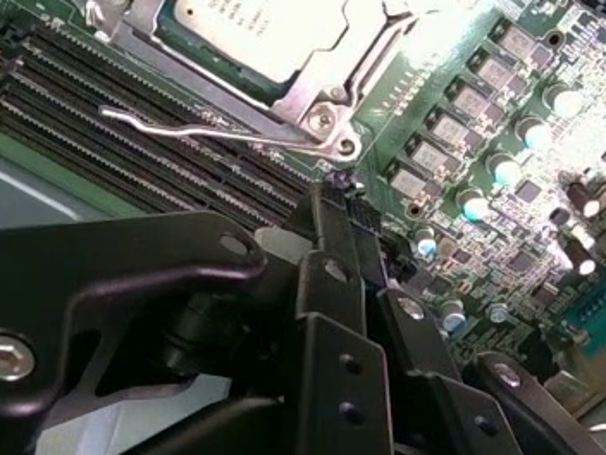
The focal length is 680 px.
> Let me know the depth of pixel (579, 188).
0.221 m
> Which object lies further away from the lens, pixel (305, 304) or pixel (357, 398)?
pixel (305, 304)
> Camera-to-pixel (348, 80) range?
0.202 m
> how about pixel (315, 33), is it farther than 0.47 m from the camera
no
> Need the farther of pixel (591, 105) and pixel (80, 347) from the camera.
pixel (591, 105)
